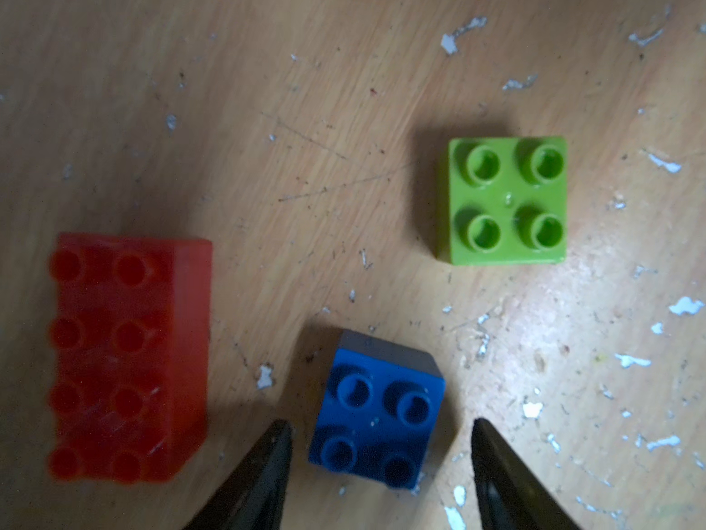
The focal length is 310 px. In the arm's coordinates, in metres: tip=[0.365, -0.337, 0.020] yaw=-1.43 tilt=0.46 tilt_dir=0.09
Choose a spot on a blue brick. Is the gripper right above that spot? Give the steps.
Blue brick: pixel (386, 384)
Where the gripper would land: (373, 433)
Gap right in the image ≈ 0.003 m
Gap up in the image ≈ 0.018 m
Image right, in the arm's axes = (cos(yaw), sin(yaw)) = (cos(-1.43), sin(-1.43)) = (0.140, -0.990)
Image up, in the arm's axes = (-sin(yaw), cos(yaw)) = (0.990, 0.140)
Move = gap right · image right + gap up · image up = 0.003 · (0.140, -0.990) + 0.018 · (0.990, 0.140) = (0.018, 0.000) m
New position = tip + move = (0.365, -0.337) + (0.018, 0.000) = (0.383, -0.337) m
Distance to move = √(0.018² + 0.000²) = 0.018 m
Lined up (within 0.02 m)? 0.018 < 0.02, so yes
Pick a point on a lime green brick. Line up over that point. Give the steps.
Lime green brick: pixel (501, 204)
Where the gripper would land: (373, 433)
Gap right in the image ≈ 0.034 m
Gap up in the image ≈ 0.064 m
Image right, in the arm's axes = (cos(yaw), sin(yaw)) = (cos(-1.43), sin(-1.43)) = (0.140, -0.990)
Image up, in the arm's axes = (-sin(yaw), cos(yaw)) = (0.990, 0.140)
Move = gap right · image right + gap up · image up = 0.034 · (0.140, -0.990) + 0.064 · (0.990, 0.140) = (0.068, -0.025) m
New position = tip + move = (0.365, -0.337) + (0.068, -0.025) = (0.433, -0.362) m
Distance to move = √(0.068² + (-0.025)²) = 0.072 m
Lined up before moving (within 0.02 m)? 0.072 ≥ 0.02, so no
